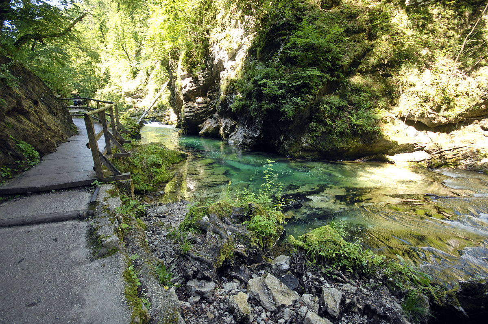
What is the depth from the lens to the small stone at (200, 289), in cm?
278.9
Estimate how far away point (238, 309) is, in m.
2.562
